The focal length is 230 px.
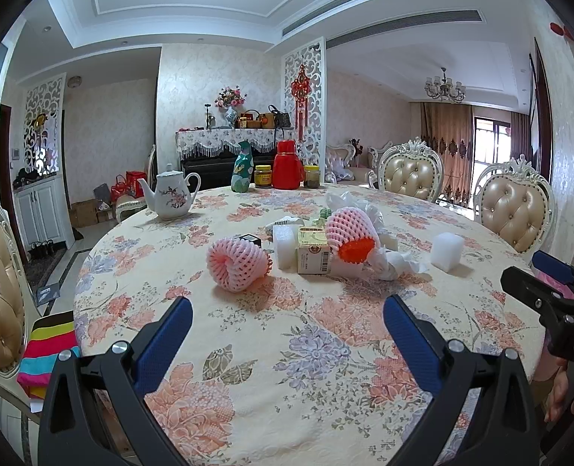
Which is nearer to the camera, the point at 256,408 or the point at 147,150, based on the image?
the point at 256,408

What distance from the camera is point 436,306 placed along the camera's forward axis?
0.282 metres

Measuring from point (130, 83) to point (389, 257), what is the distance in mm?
4477

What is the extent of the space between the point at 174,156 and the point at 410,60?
388.9cm

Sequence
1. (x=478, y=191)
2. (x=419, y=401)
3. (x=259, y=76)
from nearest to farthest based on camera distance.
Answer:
(x=419, y=401), (x=478, y=191), (x=259, y=76)

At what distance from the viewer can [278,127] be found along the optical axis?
286.1 cm

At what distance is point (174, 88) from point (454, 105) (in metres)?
5.722

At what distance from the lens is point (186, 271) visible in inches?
14.89

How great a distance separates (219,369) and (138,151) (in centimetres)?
412.5

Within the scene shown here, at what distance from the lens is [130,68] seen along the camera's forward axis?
2.220 metres

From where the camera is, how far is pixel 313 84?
2.446m

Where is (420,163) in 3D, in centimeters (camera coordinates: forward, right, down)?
(136.5, 93.1, -48.5)

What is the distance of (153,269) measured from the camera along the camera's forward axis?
376mm

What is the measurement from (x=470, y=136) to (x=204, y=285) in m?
5.936

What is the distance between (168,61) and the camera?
79.84 inches

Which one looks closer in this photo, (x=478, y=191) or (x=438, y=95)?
(x=478, y=191)

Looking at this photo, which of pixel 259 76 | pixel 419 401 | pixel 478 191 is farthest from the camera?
pixel 259 76

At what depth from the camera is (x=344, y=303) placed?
30.7 cm

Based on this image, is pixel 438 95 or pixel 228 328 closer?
pixel 228 328

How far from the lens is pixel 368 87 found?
12.574 ft

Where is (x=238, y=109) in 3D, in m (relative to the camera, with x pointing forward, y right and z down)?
(2.733, -0.650, -1.643)

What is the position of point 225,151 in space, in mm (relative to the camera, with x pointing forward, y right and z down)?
(2555, -725, -969)

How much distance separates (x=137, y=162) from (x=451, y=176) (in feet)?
21.652
